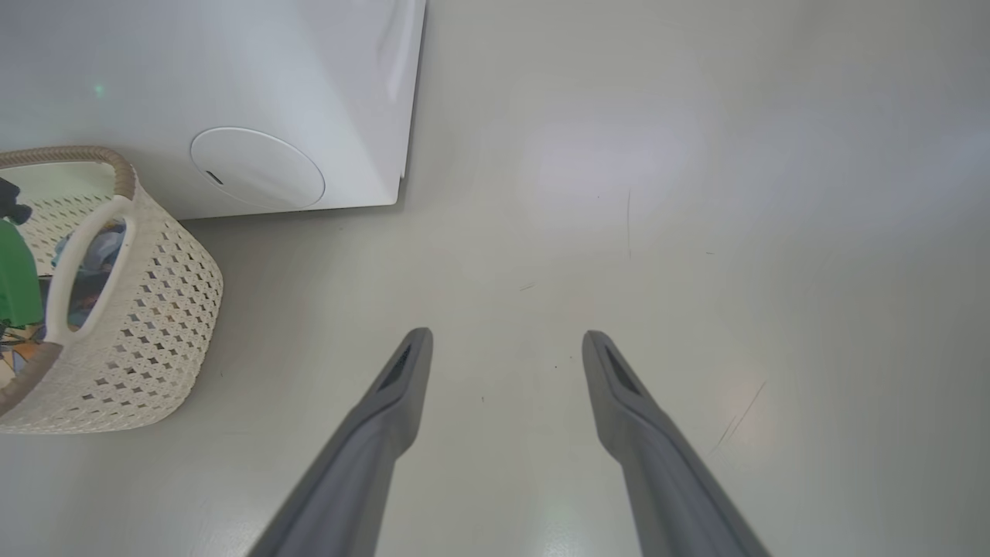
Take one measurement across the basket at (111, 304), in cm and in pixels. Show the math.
Real size ≈ 21.0 cm
Opposite edges: (111, 150), (111, 429)
Size in pixels = 429 - 150 = 279 px
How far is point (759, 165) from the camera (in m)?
0.374
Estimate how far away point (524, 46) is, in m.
0.496
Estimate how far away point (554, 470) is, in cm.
27.3
